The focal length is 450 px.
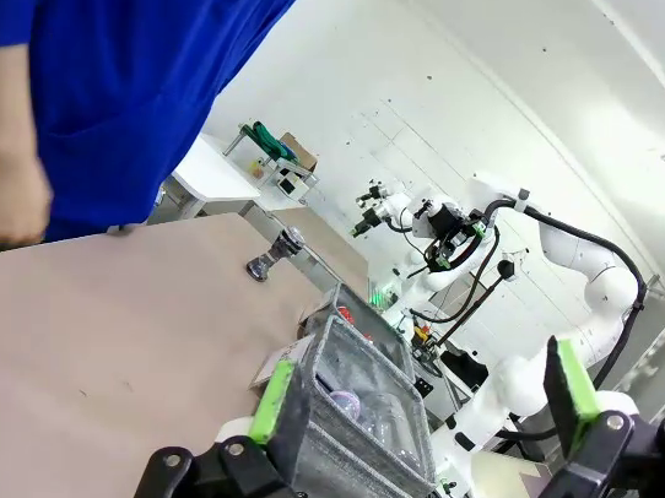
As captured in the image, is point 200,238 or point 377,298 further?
point 377,298

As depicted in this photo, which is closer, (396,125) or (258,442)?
(258,442)

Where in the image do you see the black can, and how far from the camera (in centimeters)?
(270, 256), 88.9 centimeters

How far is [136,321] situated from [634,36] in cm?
259.6

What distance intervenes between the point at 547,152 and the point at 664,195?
1135mm

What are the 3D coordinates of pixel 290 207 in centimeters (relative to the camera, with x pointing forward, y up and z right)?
(241.5, 22.4, -23.1)

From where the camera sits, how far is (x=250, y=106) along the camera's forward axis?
330.9 cm

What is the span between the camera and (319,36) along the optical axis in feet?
10.85

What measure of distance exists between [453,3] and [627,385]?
3474 mm

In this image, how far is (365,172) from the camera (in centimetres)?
363.1

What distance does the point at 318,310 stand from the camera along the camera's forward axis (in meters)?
0.86

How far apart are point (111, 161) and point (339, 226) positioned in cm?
320.3

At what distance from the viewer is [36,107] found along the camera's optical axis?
409 millimetres

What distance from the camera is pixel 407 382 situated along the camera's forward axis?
2.446ft

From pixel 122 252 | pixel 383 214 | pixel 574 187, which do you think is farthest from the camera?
pixel 574 187

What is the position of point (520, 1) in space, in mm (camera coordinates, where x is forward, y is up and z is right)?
(2370, 1587, 1200)

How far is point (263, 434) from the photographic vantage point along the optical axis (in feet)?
0.34

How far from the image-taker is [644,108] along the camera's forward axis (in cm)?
219.2
